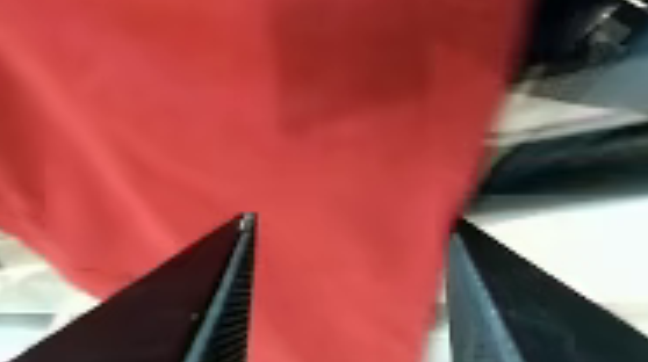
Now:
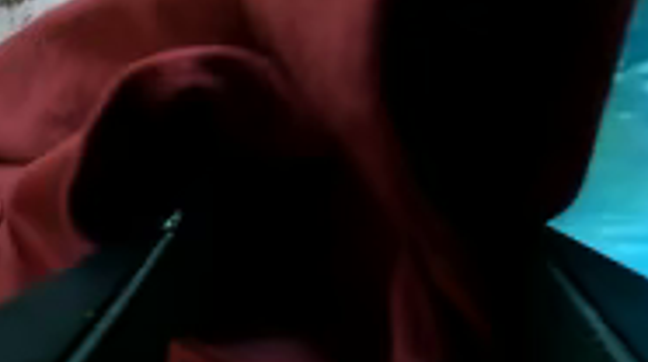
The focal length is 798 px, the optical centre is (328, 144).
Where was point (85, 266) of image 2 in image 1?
on the gripper
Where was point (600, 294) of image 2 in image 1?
on the gripper
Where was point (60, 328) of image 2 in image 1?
on the gripper
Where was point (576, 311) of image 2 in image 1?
on the gripper
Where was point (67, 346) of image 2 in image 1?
on the gripper
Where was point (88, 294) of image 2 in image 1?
on the gripper
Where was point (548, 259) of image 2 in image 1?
on the gripper
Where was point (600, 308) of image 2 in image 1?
on the gripper
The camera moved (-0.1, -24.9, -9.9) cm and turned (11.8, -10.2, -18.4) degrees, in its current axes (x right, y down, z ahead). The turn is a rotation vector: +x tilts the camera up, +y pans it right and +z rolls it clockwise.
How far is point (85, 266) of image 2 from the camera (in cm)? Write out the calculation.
In image 1: it moves with the camera, so can't triangulate
Estimated depth ≈ 13.4 cm
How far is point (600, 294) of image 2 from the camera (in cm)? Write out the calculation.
In image 1: it moves with the camera, so can't triangulate
Estimated depth ≈ 12.8 cm
